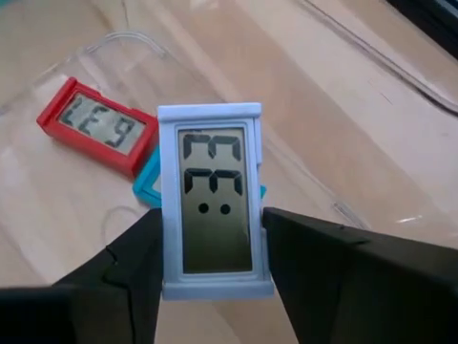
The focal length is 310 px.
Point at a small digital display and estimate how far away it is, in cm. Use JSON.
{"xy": [211, 147], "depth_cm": 10.3}
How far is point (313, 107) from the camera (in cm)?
20.5
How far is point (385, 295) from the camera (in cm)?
4.9
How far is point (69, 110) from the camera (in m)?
0.18
